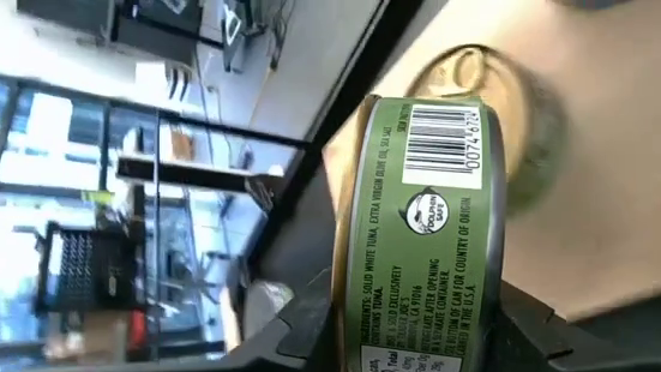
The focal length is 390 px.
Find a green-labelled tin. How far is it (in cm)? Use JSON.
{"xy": [425, 264], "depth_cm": 8.2}
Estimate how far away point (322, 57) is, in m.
2.138
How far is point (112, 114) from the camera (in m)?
3.873
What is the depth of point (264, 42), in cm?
280.1
